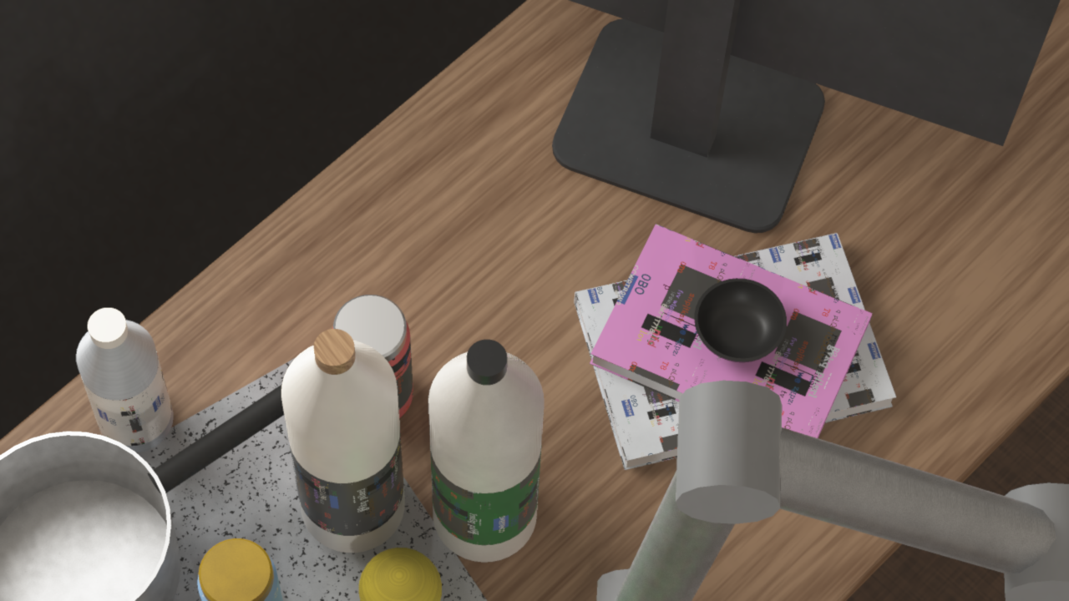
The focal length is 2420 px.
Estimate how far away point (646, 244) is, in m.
2.12
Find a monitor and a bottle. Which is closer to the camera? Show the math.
Monitor: pixel (771, 112), depth ≈ 221.7 cm
Bottle: pixel (485, 452), depth ≈ 181.6 cm
Depths: 181.6 < 221.7
Closer to the camera: bottle
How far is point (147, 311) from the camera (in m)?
2.58
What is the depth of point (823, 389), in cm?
205.9
